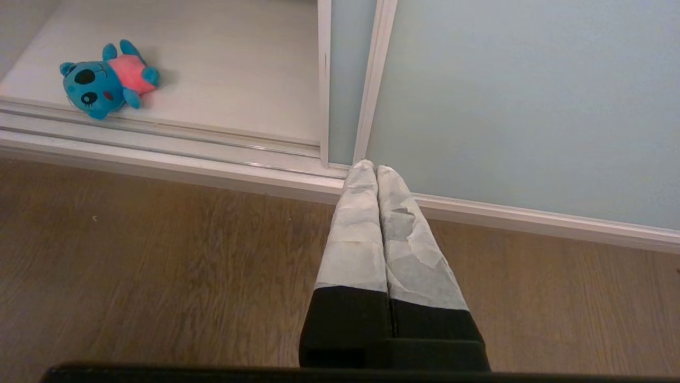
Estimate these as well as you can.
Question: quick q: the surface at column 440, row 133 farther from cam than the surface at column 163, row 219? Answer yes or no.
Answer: No

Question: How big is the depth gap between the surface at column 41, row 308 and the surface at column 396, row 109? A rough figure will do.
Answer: 172 millimeters behind.

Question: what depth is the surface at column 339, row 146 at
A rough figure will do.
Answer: It's about 611 millimeters away.

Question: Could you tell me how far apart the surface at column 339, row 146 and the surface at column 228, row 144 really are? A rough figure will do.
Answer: approx 249 millimeters

